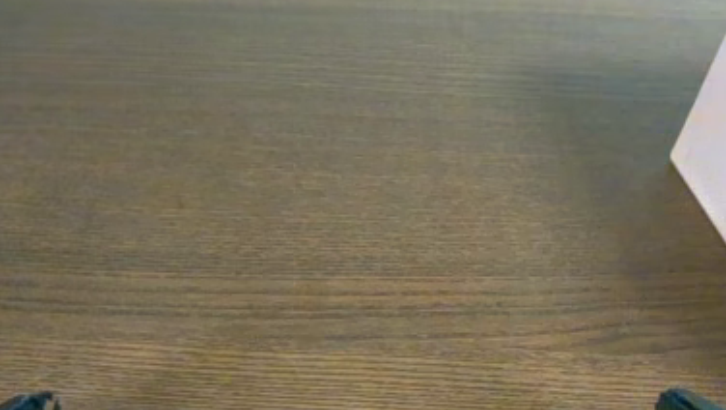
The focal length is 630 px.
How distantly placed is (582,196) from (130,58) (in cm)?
27.8

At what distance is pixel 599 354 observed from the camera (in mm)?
240

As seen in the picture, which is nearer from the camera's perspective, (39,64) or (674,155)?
(674,155)

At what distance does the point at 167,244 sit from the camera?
276 mm

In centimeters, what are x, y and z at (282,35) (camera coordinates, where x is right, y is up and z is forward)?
(-5.2, 11.1, 41.0)

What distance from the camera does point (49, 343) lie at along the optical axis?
239 mm

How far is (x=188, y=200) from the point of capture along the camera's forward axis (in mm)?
297

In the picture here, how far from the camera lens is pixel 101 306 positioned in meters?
0.251

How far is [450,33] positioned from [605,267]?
206 millimetres

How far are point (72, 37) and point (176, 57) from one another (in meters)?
0.077

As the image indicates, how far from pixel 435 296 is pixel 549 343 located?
0.157ft

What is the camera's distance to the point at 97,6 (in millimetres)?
437

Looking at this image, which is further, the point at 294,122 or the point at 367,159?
the point at 294,122

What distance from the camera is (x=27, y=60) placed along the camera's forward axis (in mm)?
383

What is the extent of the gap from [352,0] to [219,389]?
0.311m

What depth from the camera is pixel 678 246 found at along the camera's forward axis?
28.0 centimetres

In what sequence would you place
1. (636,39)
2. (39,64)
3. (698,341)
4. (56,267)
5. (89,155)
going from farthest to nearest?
(636,39)
(39,64)
(89,155)
(56,267)
(698,341)

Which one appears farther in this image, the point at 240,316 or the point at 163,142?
the point at 163,142

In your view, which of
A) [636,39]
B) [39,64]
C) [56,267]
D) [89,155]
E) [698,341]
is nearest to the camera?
[698,341]

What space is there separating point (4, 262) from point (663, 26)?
1.380ft

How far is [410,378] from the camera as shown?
9.07 inches

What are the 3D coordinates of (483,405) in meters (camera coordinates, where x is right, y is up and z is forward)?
(0.043, -0.071, 0.223)

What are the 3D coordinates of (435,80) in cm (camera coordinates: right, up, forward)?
(4.3, 7.4, 37.4)
